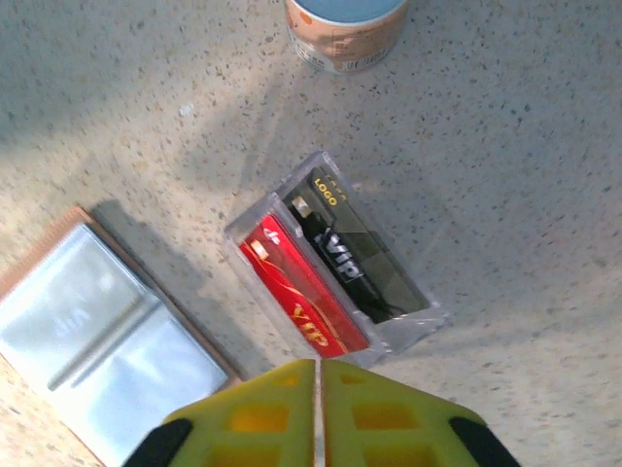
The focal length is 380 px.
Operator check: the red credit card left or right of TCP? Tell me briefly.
Left, no doubt.
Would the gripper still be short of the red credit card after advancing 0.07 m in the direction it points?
yes
